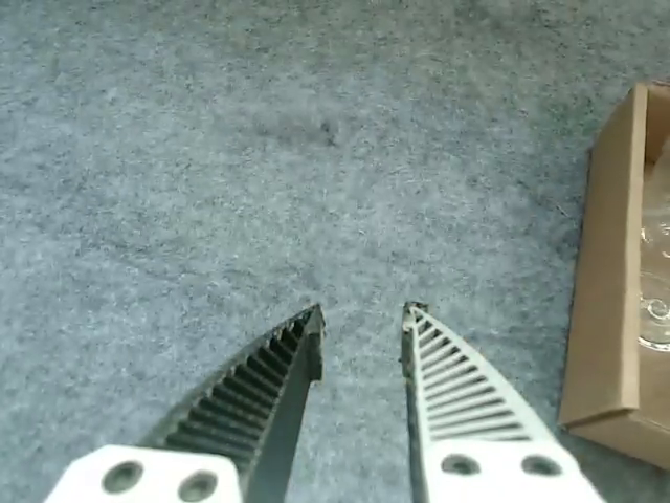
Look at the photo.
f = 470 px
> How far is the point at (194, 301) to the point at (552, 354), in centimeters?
14.7
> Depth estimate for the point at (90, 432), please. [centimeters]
16.8
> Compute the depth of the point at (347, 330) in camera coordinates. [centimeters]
19.1
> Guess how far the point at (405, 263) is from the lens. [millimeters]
207
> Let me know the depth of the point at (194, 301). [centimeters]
19.4
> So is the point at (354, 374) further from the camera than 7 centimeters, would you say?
yes
